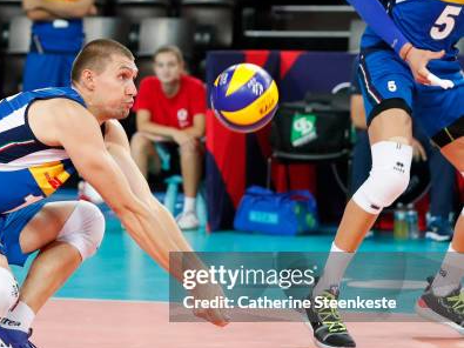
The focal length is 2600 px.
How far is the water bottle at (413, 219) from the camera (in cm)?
1979.7
